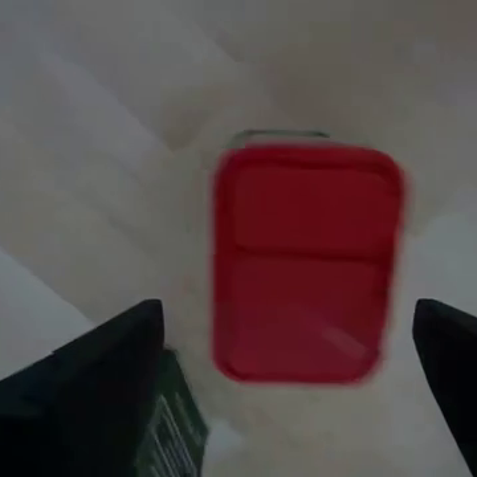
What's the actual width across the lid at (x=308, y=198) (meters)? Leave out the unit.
0.044
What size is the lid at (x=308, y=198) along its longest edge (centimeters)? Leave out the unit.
6.3
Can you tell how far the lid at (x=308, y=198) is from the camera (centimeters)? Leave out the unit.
10.2
